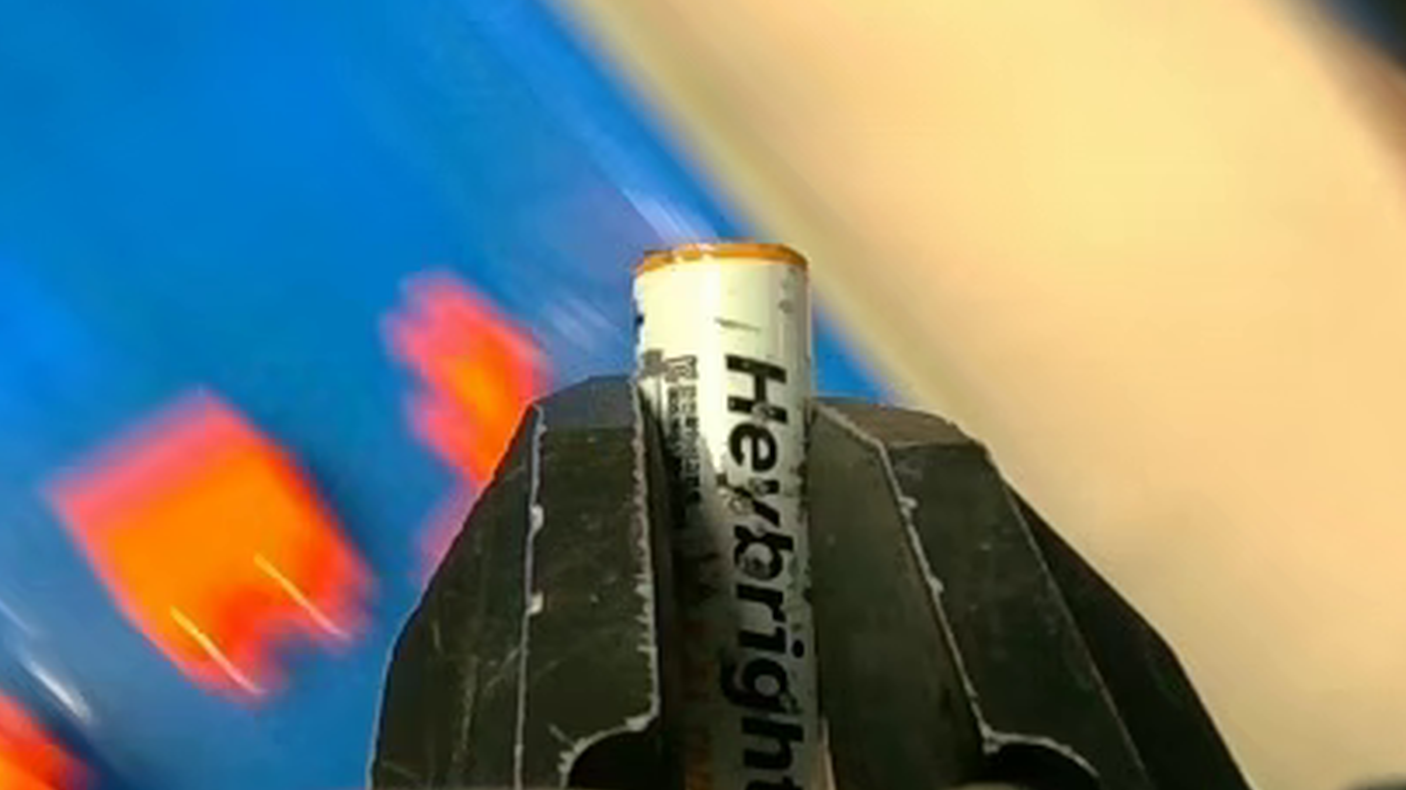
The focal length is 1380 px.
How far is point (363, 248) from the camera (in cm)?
23.2
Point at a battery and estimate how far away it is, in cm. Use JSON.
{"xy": [725, 325], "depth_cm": 10.8}
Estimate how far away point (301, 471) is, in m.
0.216
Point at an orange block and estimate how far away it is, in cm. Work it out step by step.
Position in the image: (200, 523)
Edges: (126, 610), (308, 488)
Span in pixels = sqrt((308 - 126)^2 + (610 - 488)^2) = 219 px
Actual span: about 3.2 cm
Distance from the camera = focal length * actual span / span in pixels = 1380 * 3.2 / 219 = 20.2 cm
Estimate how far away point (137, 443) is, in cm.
21.5
